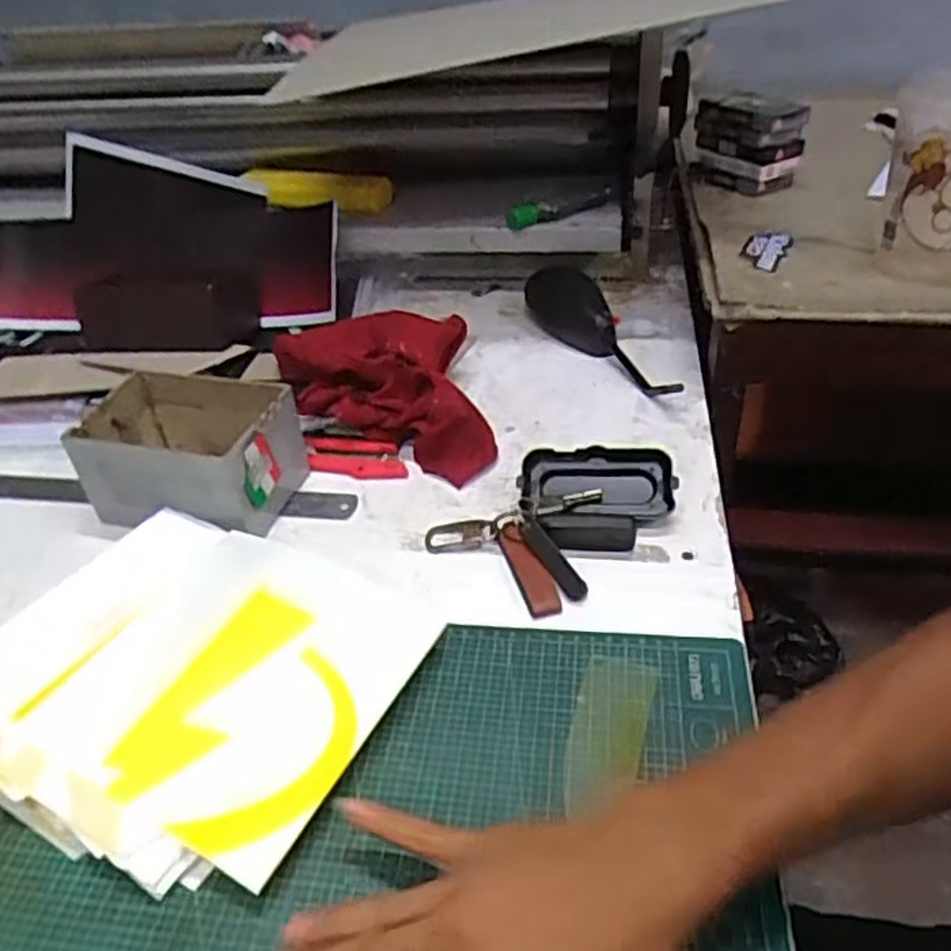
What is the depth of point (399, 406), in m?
0.64
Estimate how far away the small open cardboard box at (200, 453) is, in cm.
61.6
